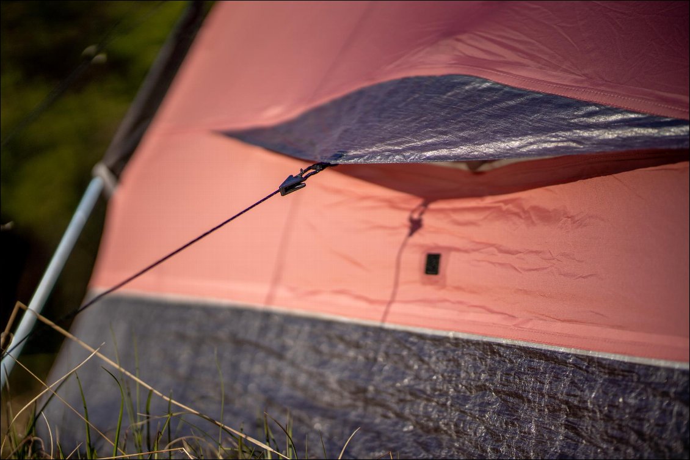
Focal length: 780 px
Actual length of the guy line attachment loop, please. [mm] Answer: 70
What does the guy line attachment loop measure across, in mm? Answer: 21
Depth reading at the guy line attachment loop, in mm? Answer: 956
